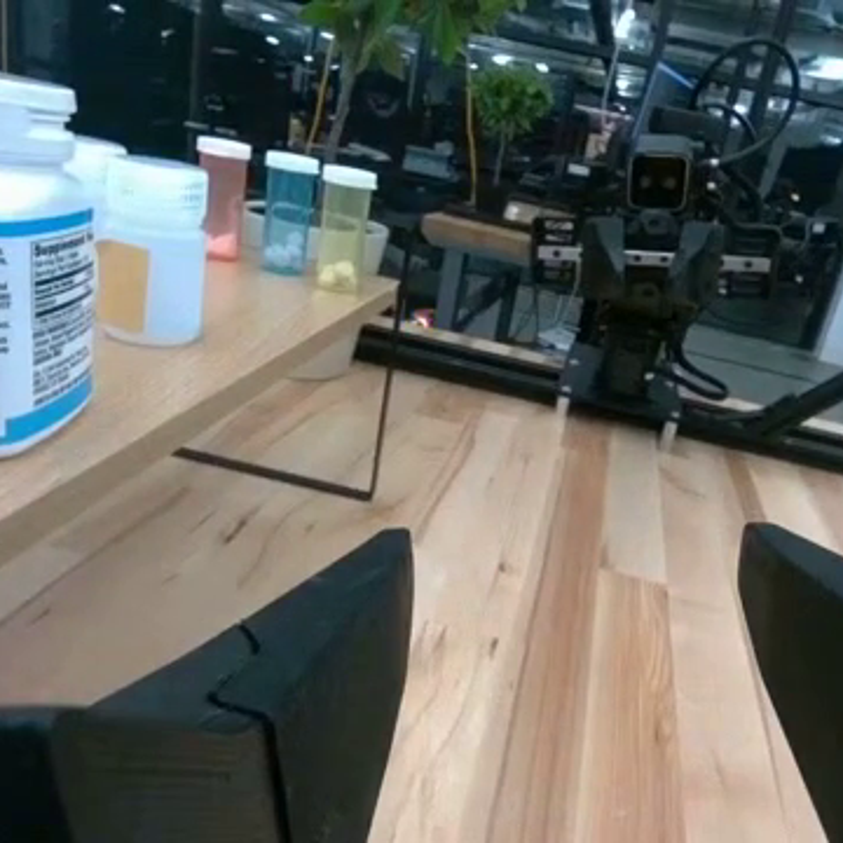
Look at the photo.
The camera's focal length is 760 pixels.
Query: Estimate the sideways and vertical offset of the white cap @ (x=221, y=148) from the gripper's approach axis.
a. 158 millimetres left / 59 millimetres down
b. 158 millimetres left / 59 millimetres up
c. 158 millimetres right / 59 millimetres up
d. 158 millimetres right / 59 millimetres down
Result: b. 158 millimetres left / 59 millimetres up
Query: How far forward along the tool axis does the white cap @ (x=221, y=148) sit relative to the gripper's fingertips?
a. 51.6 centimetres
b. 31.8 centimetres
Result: b. 31.8 centimetres
